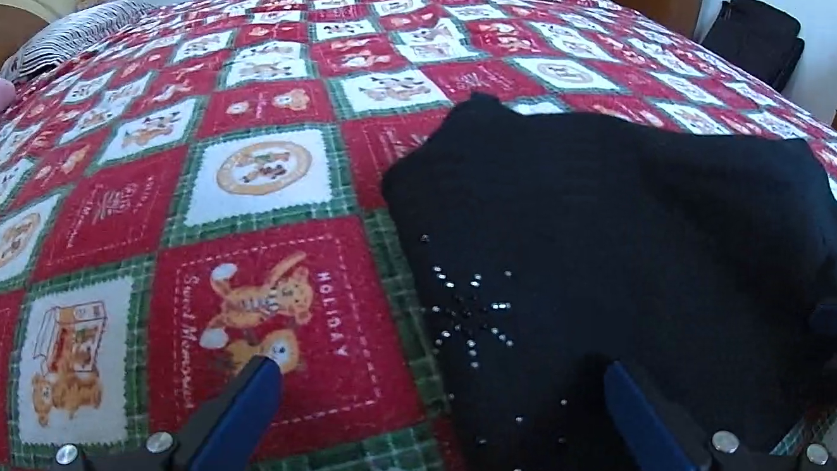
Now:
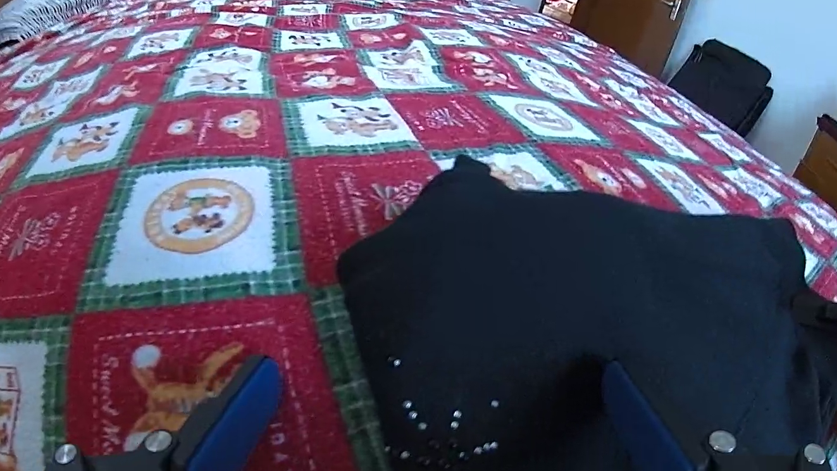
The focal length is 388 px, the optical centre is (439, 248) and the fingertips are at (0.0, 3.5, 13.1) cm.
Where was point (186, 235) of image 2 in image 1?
[254, 182]
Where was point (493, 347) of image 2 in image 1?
[511, 233]
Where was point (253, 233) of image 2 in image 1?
[312, 176]
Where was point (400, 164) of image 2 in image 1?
[434, 118]
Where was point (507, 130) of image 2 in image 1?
[529, 85]
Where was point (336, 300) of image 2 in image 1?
[384, 218]
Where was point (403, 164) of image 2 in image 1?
[437, 118]
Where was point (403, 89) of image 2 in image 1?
[434, 61]
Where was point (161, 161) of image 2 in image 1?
[225, 133]
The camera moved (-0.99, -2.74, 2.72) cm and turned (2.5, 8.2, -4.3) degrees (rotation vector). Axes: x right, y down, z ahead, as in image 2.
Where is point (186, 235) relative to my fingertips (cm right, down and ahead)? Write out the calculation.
Match in image 1: (254, 182)
Lens distortion: too large to triangulate
Depth by eye ≈ 13.7 cm
Right of the camera ≈ -10.5 cm
Down from the camera ≈ -0.5 cm
Offset = (right, down, depth) − fingertips = (-10.5, -0.5, 13.7) − (0.0, 3.5, 13.1) = (-10.5, -4.0, 0.6) cm
Between the fingers? no
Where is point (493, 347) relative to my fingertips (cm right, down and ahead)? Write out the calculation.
Match in image 1: (511, 233)
Lens distortion: small
Without the rotation = (511, 233) rotated by (-2.5, -8.2, 4.3) degrees = (455, 253)
Shift in y = 253 − 347 = -94 px
Pixels from centre = 253 − 248 = 5 px
Depth = (focal length × move down − pixels from centre × move ahead) / shift = (388 × (-2.74) − 5 × 2.72) / (-94) = (-1063.12 − 13.6) / (-94) = -1076.72 / (-94) = 11.5 cm
Right of the camera = (x − centre x) × depth / focal length = (493 − 439) × 11.5 / 388 = 1.6 cm
Down from the camera = (y − centre y) × depth / focal length = (347 − 248) × 11.5 / 388 = 2.9 cm
Offset = (right, down, depth) − fingertips = (1.6, 2.9, 11.5) − (0.0, 3.5, 13.1) = (1.6, -0.6, -1.6) cm
Between the fingers? yes
